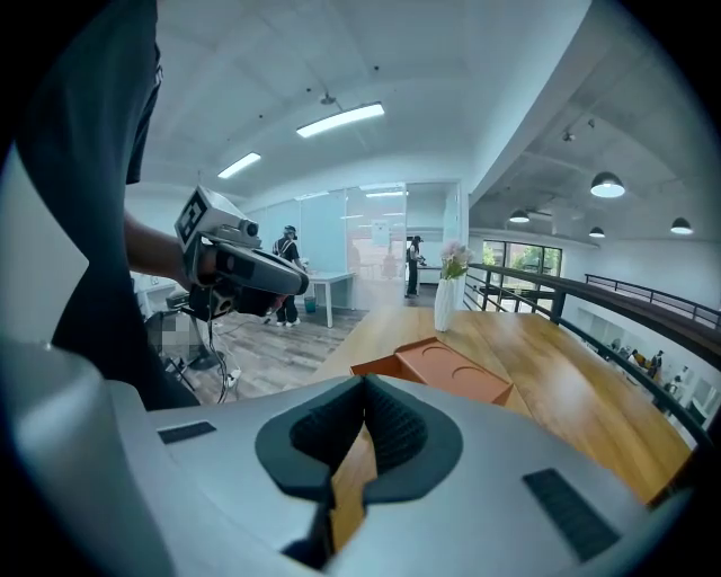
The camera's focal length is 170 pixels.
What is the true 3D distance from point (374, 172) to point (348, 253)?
Looks like 1.60 m.
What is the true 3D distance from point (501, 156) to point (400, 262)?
Looks like 2.19 m.
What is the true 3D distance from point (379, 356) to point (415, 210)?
Looks like 4.04 m.
